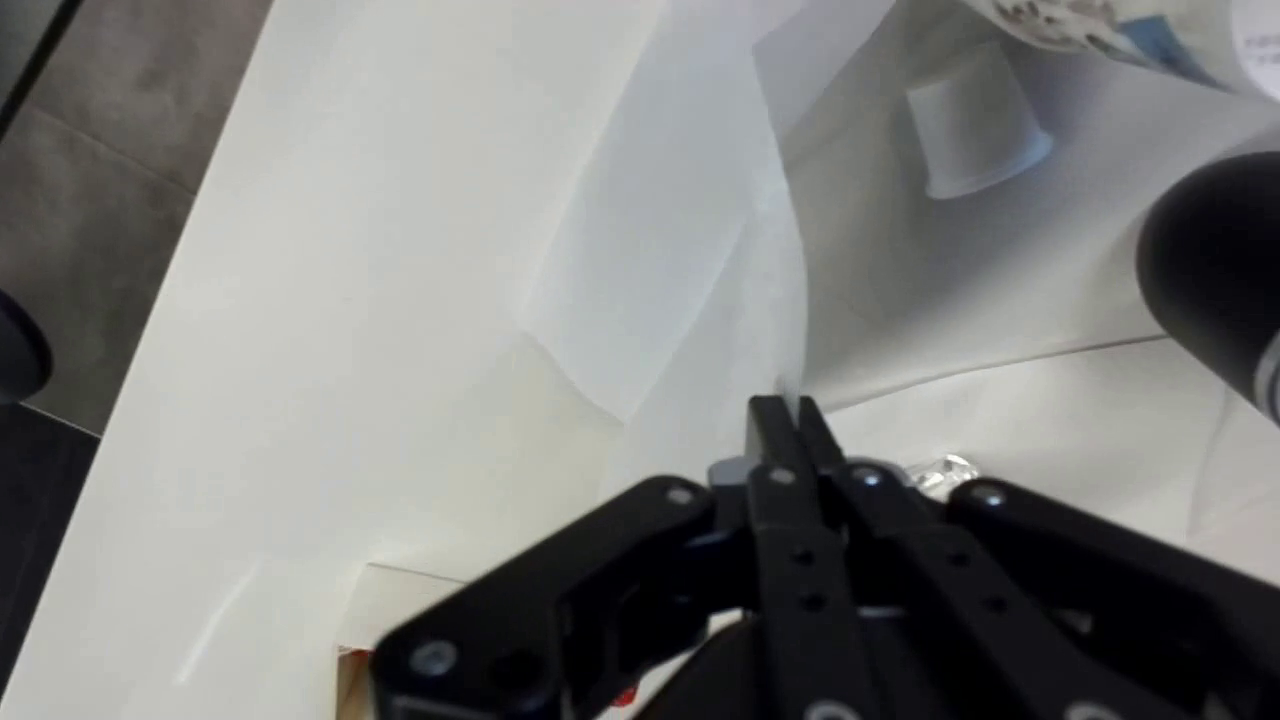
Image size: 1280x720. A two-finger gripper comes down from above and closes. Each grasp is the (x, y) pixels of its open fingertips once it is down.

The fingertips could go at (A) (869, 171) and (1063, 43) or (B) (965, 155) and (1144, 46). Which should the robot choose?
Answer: A

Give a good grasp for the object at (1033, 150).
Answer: [[889, 178], [1037, 46]]

